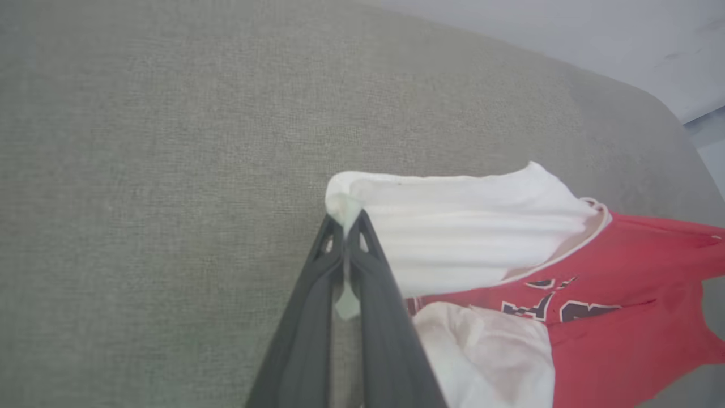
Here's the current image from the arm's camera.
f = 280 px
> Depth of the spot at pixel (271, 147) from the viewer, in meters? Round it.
About 0.21m.
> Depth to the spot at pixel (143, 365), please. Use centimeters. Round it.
The spot at pixel (143, 365) sits about 14cm away.
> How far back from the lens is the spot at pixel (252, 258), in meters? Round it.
Maybe 0.18m.
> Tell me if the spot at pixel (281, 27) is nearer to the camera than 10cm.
no
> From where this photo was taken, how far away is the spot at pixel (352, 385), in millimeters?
169mm, roughly.
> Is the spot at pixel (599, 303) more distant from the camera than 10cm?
yes
